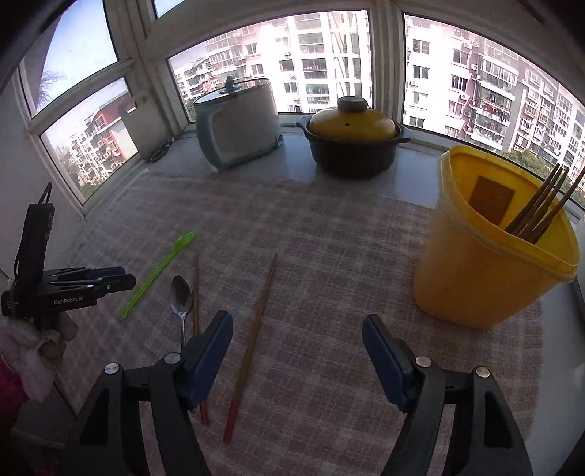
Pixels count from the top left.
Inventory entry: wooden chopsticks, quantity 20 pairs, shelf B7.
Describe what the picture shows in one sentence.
Black gripper fingers reach over a cloth-covered surface holding chopsticks, a metal spoon and a green utensil, with a yellow bucket, a dark pot with a yellow lid and a grey appliance near windows that look out on apartment buildings.

Between the yellow container seen at 475,278 and pixel 239,300, which is at greater depth?
Looks like pixel 239,300.

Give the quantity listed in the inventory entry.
20 pairs

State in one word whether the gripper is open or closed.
Open

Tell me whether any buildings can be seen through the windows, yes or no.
Yes, there are buildings.

How far is the metal spoon seen at 180,296 from where the picture was taken, in m?
Looks like 0.251 m.

